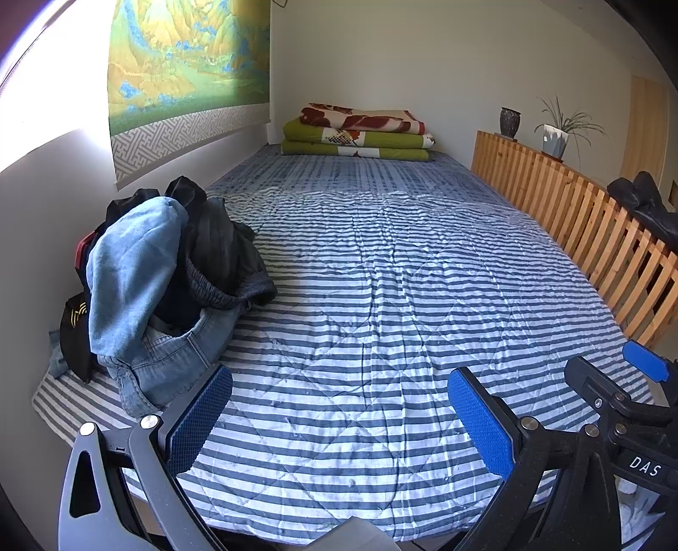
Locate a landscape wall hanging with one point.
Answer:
(182, 64)

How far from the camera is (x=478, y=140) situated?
1.215 meters

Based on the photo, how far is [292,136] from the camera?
125.8cm

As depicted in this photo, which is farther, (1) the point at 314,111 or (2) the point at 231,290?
(1) the point at 314,111

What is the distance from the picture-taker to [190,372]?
1.054ft

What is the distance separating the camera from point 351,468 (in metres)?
0.247

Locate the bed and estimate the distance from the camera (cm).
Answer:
(382, 297), 46.0 cm

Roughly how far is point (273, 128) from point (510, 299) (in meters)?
1.821

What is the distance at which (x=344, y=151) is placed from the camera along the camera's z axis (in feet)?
4.270

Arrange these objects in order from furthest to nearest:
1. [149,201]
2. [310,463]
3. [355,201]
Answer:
1. [355,201]
2. [149,201]
3. [310,463]

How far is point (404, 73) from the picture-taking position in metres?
1.293

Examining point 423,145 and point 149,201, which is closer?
point 149,201

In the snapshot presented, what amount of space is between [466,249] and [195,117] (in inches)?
44.52

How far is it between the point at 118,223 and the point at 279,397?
1.277ft

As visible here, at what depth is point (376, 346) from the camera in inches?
14.86

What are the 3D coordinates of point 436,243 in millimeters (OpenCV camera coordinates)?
(242, -111, 613)

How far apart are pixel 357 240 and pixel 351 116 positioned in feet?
3.286

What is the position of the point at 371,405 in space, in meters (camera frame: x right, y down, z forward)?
(0.042, 0.149, 0.310)

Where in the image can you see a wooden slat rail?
[593, 221]

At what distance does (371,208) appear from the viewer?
75.3 cm
